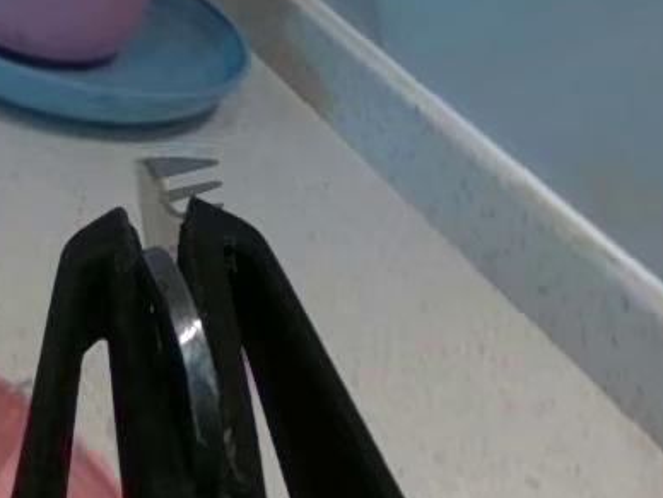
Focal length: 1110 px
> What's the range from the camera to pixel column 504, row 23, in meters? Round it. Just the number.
0.53
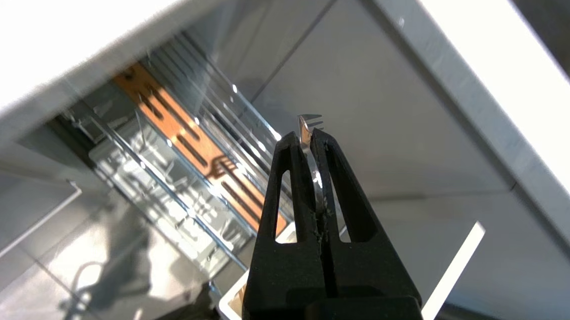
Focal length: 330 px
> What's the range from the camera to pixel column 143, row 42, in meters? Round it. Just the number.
0.20
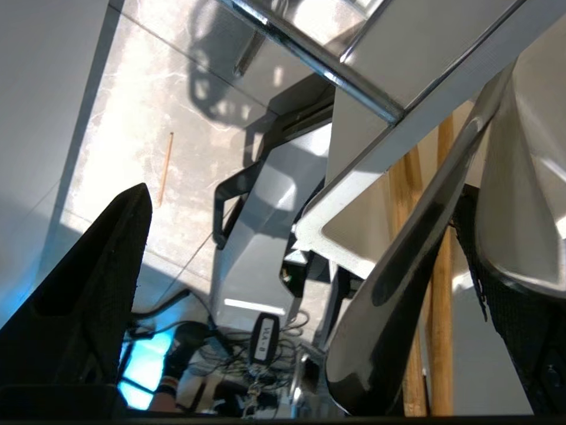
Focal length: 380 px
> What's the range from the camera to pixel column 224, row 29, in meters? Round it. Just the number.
0.69
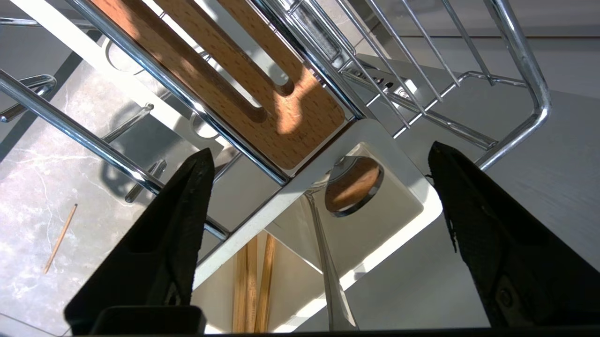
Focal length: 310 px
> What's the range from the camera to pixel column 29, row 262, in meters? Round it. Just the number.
0.82
